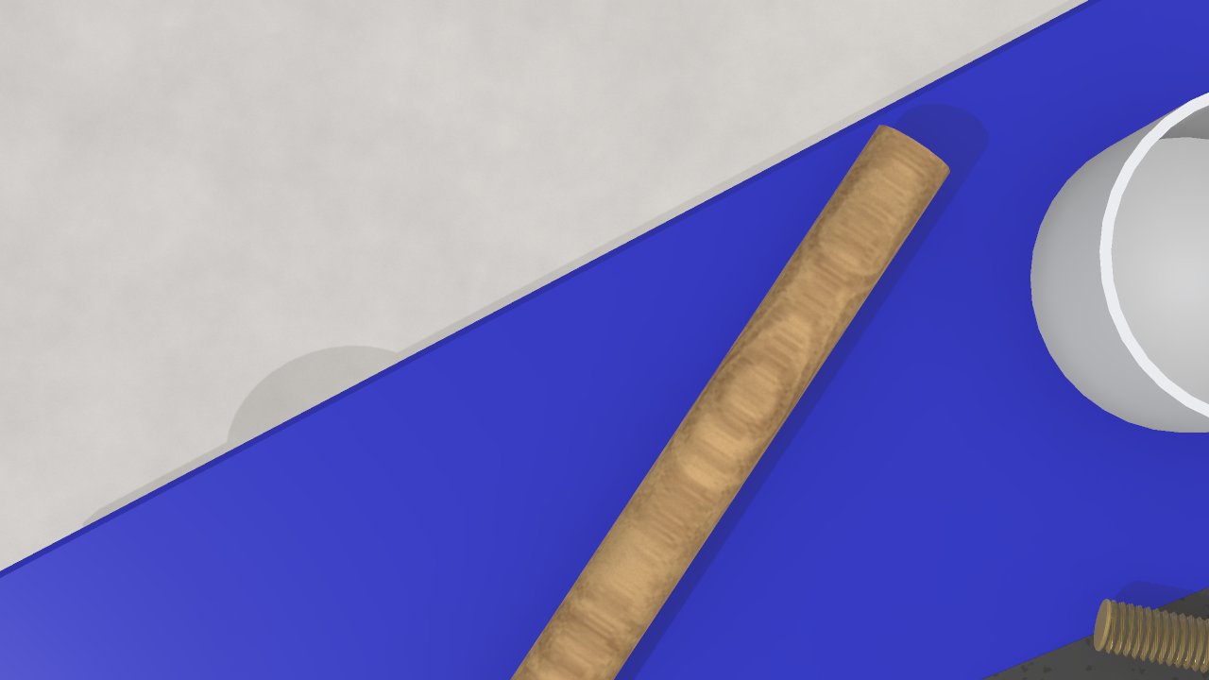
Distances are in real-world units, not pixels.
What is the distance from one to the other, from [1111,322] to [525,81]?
2.536 ft

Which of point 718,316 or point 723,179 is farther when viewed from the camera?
point 723,179

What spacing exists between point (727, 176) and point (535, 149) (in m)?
0.11

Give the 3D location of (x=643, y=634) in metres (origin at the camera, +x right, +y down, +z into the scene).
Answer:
(0.011, 0.086, 0.744)

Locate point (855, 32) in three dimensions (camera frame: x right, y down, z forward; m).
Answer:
(0.138, -0.169, 1.402)

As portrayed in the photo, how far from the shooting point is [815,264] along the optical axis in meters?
0.74

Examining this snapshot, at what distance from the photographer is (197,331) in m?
1.40

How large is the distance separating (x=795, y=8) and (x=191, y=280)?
0.36 metres

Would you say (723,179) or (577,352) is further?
(723,179)

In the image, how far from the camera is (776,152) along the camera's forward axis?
4.590ft

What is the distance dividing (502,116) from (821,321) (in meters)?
0.68

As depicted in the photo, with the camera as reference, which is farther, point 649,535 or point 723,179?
point 723,179

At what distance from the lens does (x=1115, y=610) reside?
741 mm

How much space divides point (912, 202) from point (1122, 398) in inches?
3.26

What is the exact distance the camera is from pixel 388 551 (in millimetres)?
759

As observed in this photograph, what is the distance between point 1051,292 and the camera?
2.391 ft

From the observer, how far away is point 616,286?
0.76 m

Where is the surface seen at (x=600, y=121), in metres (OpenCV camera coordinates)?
(-0.002, -0.120, 1.400)

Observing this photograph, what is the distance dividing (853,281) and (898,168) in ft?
0.12

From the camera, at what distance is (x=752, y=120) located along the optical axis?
4.592 ft

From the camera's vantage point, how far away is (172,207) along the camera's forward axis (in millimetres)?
1397
